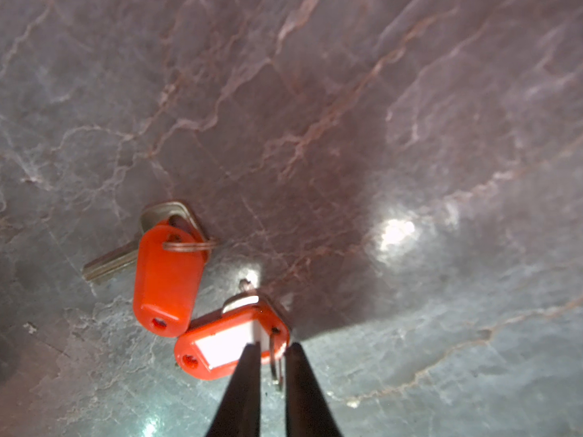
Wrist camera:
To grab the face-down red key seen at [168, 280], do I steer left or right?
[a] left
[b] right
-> [a]
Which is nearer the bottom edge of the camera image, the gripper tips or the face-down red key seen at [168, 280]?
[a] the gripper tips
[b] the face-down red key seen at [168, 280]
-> [a]
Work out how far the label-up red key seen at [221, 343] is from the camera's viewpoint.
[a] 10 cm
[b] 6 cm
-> [a]
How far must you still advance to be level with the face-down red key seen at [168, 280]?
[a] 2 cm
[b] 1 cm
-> [b]
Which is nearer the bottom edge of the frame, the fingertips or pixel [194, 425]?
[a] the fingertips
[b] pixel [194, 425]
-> [b]
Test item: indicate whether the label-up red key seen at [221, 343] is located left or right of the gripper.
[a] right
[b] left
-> [b]
